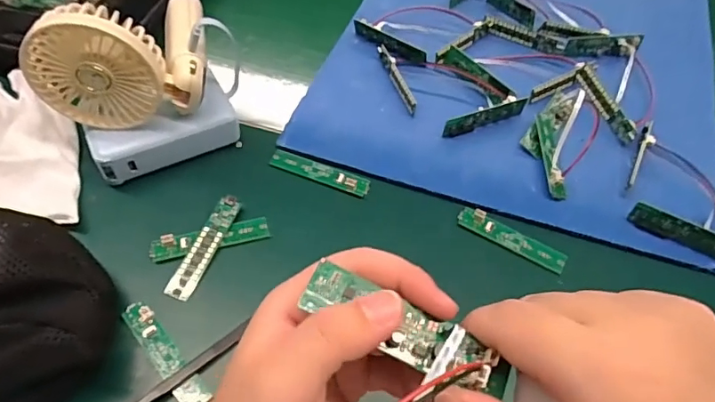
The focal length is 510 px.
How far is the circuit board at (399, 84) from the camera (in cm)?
47.0
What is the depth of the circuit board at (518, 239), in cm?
39.0
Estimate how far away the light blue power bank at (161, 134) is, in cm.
40.9
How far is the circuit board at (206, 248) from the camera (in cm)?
37.3
